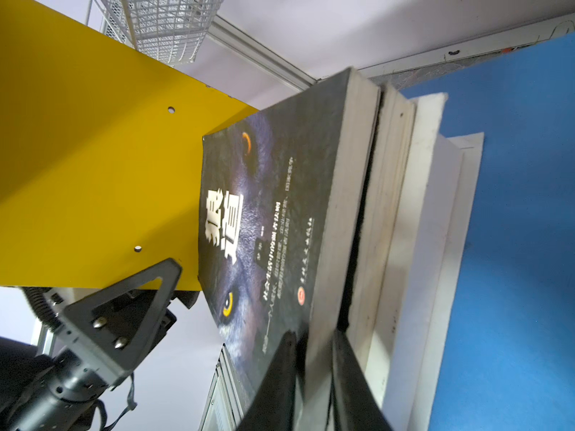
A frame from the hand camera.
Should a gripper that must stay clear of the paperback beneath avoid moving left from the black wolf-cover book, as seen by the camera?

No

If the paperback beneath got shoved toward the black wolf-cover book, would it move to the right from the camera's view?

No

